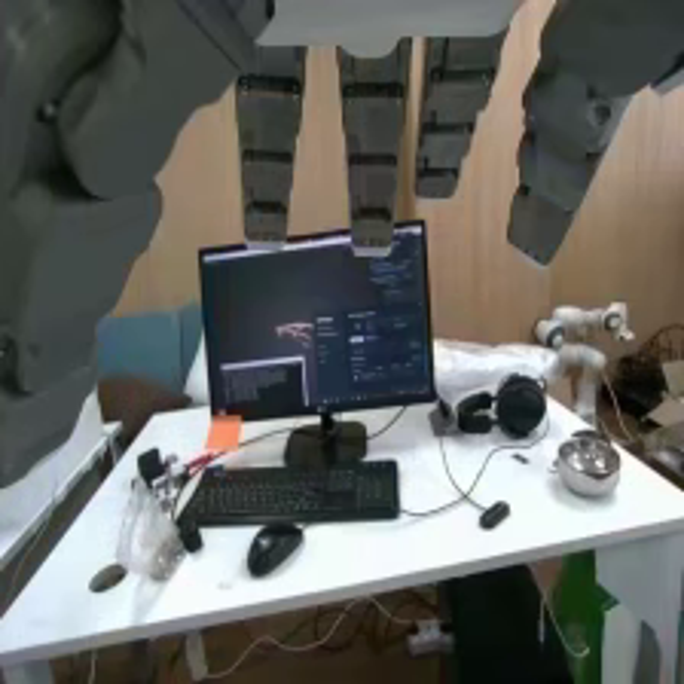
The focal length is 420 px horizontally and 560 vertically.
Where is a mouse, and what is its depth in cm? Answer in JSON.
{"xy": [276, 548], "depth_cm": 71.2}
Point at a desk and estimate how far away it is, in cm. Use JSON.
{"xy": [383, 548], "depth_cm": 72.9}
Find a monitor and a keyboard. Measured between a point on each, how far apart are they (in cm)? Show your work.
Monitor: at (319, 325), depth ~ 99.7 cm
Keyboard: at (294, 493), depth ~ 86.7 cm
Gap across the image ~ 26.9 cm
Depth gap = 99.7 - 86.7 = 13.0 cm
Straight-line distance = sqrt(gap across the image**2 + depth gap**2) = sqrt(26.9**2 + 13.0**2) = 29.9 cm
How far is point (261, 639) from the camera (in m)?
1.54
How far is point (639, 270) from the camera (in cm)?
290.8
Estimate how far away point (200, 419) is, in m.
1.27
